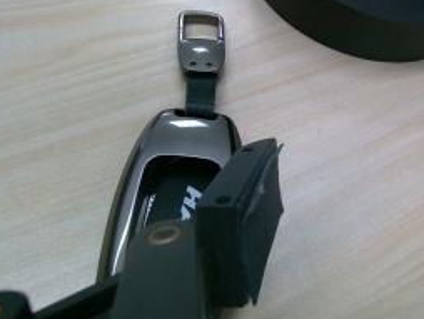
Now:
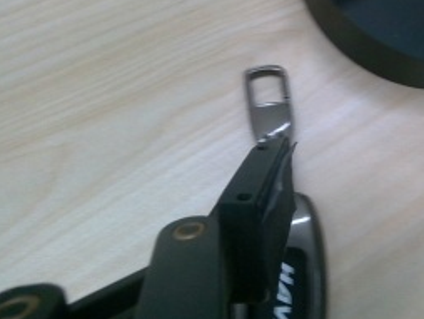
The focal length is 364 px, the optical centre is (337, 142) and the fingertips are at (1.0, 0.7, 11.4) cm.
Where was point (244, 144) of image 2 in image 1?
[169, 76]
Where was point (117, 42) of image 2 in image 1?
out of view
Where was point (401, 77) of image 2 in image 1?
[342, 43]
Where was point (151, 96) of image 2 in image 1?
[69, 20]
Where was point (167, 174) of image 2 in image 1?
[68, 92]
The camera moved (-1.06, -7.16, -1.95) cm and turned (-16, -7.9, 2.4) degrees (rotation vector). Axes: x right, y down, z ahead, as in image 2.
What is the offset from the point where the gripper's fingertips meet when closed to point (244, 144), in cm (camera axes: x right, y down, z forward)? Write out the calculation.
Same point in image 1: (169, 76)
Lens distortion: small
With the camera's turn undone = (169, 76) rotated by (16, 7.9, -2.4) degrees = (210, -24)
Disparity in y = -24 − 144 = -168 px
Pixels from centre = -24 − 142 = -166 px
Depth = (focal length × move down − pixels from centre × move ahead) / disparity = (364 × (-7.16) − (-166) × (-1.95)) / (-168) = (-2606.24 − 323.7) / (-168) = -2929.94 / (-168) = 17.4 cm
Right of the camera = (x − centre x) × depth / focal length = (244 − 337) × 17.4 / 364 = -4.4 cm
Down from the camera = (y − centre y) × depth / focal length = (144 − 142) × 17.4 / 364 = 0.1 cm
From the fingertips = (right, down, depth) − fingertips = (-4.4, 0.1, 17.4) − (1.0, 0.7, 11.4) = (-5.4, -0.6, 6.0) cm
Would the fingertips close on that exact spot? no
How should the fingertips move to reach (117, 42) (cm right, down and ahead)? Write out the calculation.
Same point in image 1: out of view, so can't triangulate
Depth by eye ≈ 17.8 cm
Right of the camera = (x − centre x) × depth / focal length = (117 − 337) × 17.8 / 364 = -10.8 cm
Down from the camera = (y − centre y) × depth / focal length = (42 − 142) × 17.8 / 364 = -4.9 cm
From the fingertips = (right, down, depth) − fingertips = (-10.8, -4.9, 17.8) − (1.0, 0.7, 11.4) = (-11.8, -5.6, 6.4) cm
Would the fingertips close on that exact spot? no
